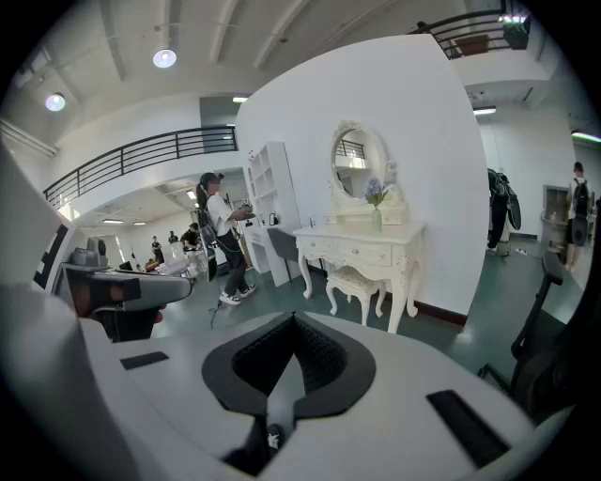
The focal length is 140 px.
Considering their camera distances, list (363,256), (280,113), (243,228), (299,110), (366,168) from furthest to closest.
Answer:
1. (243,228)
2. (280,113)
3. (299,110)
4. (366,168)
5. (363,256)

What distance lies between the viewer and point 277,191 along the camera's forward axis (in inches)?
70.89

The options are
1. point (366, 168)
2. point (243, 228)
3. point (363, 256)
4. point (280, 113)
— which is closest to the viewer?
point (363, 256)

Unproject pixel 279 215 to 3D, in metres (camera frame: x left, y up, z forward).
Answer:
(0.290, 0.434, 2.377)

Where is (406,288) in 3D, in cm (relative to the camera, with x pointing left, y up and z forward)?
(-57.4, -25.0, 61.3)

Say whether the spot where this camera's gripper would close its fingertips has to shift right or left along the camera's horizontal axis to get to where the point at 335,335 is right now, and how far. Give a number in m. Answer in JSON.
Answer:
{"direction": "right", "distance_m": 0.030}

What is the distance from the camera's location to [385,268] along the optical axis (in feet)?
2.189

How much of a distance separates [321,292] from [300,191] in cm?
126.9

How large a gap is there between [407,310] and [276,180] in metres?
1.999

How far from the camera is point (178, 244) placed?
3084 millimetres

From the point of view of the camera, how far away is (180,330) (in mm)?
1266

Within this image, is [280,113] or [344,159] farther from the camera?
[280,113]

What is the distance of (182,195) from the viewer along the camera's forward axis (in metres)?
4.127

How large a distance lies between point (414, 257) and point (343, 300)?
2.740 feet

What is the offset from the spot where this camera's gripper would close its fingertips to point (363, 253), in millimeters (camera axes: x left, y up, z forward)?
(-383, -14, 638)

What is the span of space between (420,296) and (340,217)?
0.941 metres

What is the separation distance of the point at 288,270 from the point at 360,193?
1.289 meters

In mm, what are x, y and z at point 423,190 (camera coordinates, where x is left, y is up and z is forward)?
(-815, 328, 704)

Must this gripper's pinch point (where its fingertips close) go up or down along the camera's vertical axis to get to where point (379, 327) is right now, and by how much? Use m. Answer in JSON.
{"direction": "down", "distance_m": 0.609}

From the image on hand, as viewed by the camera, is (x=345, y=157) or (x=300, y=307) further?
(x=300, y=307)

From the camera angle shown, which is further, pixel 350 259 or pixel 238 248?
pixel 238 248

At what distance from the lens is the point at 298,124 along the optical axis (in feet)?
4.614

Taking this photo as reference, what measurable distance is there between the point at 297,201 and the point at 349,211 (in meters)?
0.917

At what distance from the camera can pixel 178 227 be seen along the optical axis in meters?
4.255

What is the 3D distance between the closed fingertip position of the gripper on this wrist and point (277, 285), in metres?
1.871

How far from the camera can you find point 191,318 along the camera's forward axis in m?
1.492

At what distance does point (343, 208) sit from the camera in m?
1.261
